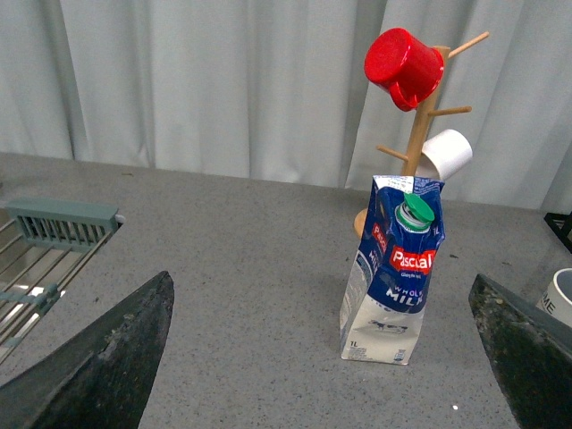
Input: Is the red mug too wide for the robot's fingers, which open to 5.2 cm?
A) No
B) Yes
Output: B)
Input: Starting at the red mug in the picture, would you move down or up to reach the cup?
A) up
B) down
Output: B)
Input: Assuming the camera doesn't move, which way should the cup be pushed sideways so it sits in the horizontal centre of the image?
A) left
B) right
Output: A)
